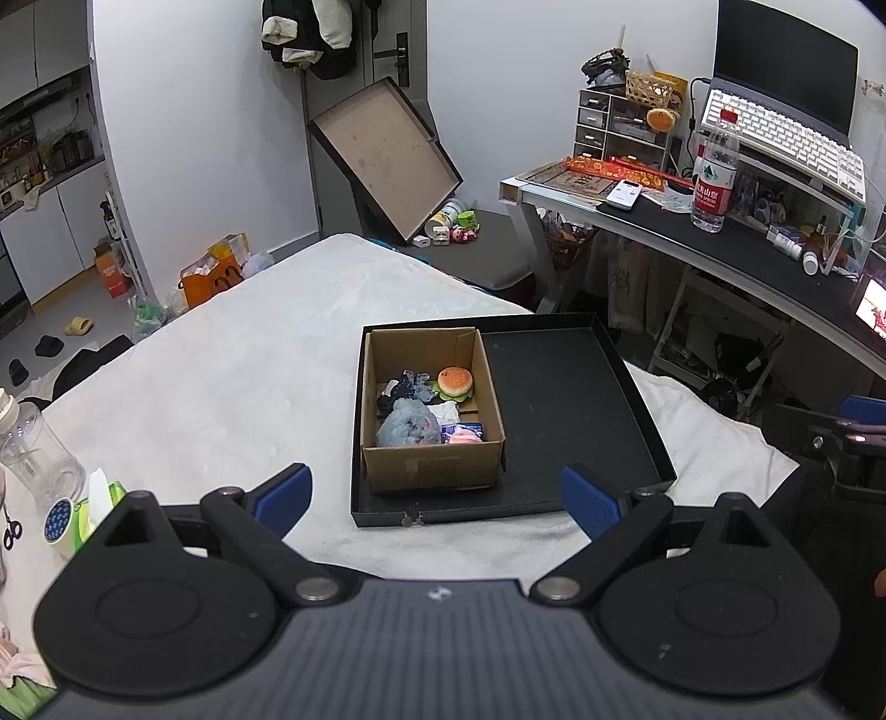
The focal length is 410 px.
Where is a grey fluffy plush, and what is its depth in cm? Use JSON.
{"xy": [410, 423], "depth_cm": 46.2}
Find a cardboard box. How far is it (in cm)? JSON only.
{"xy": [429, 351], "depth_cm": 56.8}
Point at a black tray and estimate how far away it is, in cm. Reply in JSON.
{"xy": [580, 409], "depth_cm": 56.5}
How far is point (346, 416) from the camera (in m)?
0.564
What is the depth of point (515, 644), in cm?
4.7
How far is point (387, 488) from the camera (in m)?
0.451
